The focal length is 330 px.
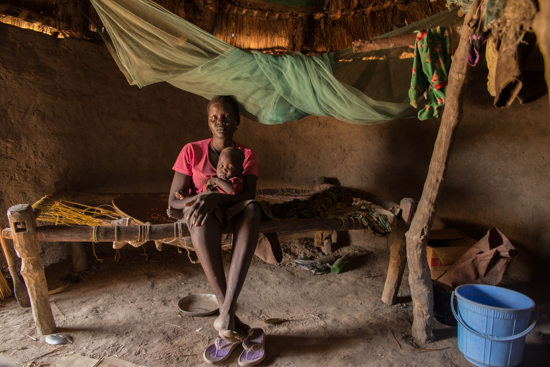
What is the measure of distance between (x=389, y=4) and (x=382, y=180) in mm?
1771

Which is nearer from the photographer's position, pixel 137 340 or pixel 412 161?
pixel 137 340

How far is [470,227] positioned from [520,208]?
43 centimetres

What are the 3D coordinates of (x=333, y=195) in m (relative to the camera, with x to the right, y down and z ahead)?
(0.52, 0.11, 2.94)

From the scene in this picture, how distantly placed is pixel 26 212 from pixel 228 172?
3.89 ft

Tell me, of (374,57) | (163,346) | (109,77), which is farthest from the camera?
(109,77)

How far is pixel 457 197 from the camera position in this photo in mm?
3139

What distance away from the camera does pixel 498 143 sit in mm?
2900

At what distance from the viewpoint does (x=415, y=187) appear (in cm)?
336

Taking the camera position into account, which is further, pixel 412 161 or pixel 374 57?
pixel 412 161

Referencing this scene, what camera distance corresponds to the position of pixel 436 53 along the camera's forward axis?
1.89m

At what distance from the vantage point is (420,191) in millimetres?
3336

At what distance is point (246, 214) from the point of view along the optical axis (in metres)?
1.95

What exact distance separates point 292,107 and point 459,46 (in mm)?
1250

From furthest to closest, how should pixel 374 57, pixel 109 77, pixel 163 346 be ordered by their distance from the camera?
pixel 109 77 > pixel 374 57 > pixel 163 346

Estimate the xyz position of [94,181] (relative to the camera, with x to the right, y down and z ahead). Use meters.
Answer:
(-1.73, -0.02, 3.16)

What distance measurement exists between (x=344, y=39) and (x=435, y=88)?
2.00 meters

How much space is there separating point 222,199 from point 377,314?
1.39 metres

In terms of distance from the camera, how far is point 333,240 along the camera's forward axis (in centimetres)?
367

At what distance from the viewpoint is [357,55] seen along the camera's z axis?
8.00ft

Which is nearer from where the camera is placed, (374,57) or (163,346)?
(163,346)

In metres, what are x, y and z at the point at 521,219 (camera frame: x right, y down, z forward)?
(2.11, 0.31, 2.82)

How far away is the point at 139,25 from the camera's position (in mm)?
2104
